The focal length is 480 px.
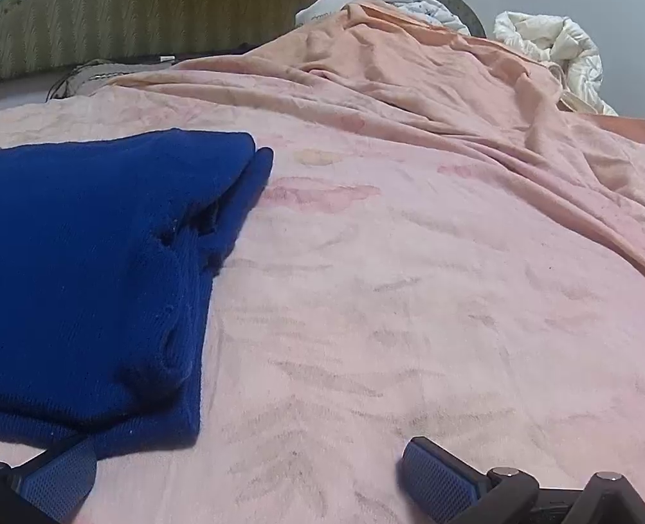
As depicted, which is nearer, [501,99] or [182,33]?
[501,99]

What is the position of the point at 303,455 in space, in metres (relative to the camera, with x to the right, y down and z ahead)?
(-0.005, 0.058, 0.137)

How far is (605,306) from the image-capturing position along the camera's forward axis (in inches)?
9.11

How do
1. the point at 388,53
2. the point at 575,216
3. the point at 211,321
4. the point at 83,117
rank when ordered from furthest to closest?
the point at 388,53 > the point at 83,117 > the point at 575,216 > the point at 211,321

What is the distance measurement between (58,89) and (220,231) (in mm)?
1300

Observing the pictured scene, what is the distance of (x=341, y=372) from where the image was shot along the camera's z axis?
171 millimetres

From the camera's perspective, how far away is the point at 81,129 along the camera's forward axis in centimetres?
45.9

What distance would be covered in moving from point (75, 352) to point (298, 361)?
0.080m

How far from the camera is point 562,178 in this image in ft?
1.219

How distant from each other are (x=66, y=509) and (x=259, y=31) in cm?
166.2

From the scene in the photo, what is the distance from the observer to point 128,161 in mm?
261

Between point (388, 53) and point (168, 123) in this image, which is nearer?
point (168, 123)

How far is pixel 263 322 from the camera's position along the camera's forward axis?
193mm

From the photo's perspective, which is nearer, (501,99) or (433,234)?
(433,234)

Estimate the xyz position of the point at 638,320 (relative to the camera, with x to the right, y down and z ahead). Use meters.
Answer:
(0.178, 0.025, 0.224)

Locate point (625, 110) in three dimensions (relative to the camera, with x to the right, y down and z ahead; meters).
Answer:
(1.162, -0.610, 1.496)

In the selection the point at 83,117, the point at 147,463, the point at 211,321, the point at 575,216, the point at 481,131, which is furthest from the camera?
the point at 83,117

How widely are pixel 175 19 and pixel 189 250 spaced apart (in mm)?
1449

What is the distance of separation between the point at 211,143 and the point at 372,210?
0.109 m

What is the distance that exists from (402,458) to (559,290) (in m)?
0.154

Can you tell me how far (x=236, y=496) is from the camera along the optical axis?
123 millimetres

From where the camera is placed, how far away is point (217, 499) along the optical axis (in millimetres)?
121

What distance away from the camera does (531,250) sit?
271mm
